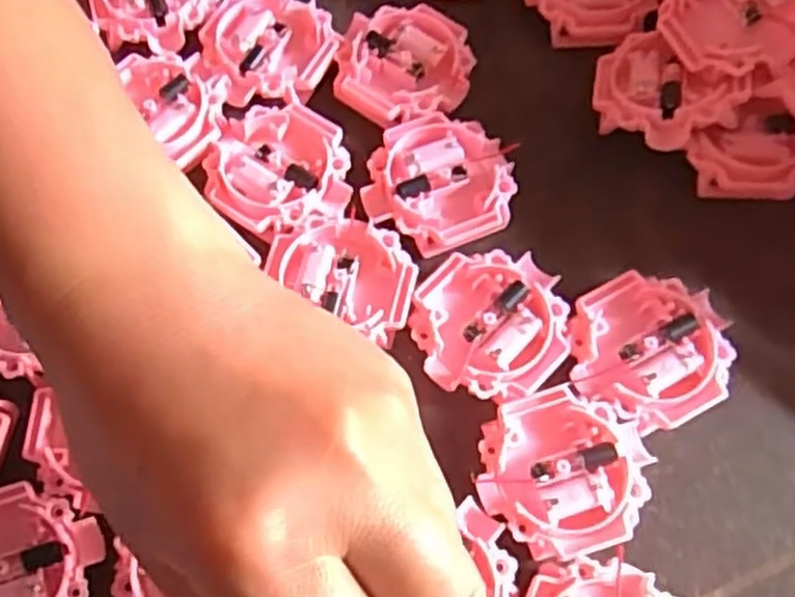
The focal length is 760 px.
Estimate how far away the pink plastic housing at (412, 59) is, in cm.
29.8
